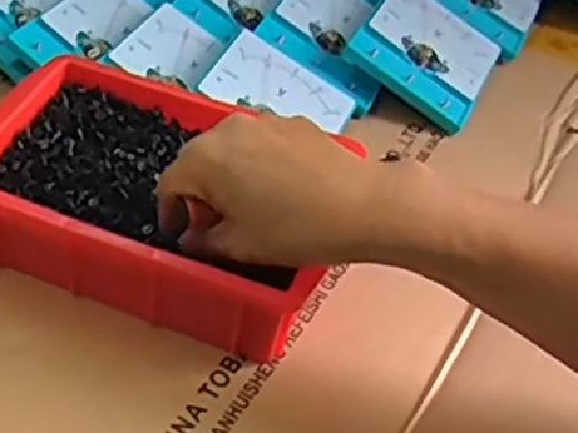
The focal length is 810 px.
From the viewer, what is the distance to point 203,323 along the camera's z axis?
1.365ft

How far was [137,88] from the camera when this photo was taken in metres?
0.486

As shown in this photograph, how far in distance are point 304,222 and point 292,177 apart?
20 mm

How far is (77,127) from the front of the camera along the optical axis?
0.465 meters

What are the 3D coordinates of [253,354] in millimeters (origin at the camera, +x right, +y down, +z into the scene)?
(-19, 72, 421)

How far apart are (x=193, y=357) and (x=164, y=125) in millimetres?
146

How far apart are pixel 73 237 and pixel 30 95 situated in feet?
0.368

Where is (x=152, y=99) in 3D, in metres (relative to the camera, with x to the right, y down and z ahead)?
(-0.083, -0.071, 0.486)

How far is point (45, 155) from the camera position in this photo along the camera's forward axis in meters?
0.444

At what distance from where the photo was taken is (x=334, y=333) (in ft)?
1.464

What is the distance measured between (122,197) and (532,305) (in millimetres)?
215

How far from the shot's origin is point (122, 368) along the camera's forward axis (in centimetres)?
40.0

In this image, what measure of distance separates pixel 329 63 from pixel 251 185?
0.254m

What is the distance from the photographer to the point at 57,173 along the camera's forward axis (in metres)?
0.441

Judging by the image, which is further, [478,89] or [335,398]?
[478,89]

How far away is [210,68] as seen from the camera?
1.784 feet

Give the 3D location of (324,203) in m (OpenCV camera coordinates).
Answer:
(0.014, -0.005, 0.360)

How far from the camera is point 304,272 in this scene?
38.2 centimetres
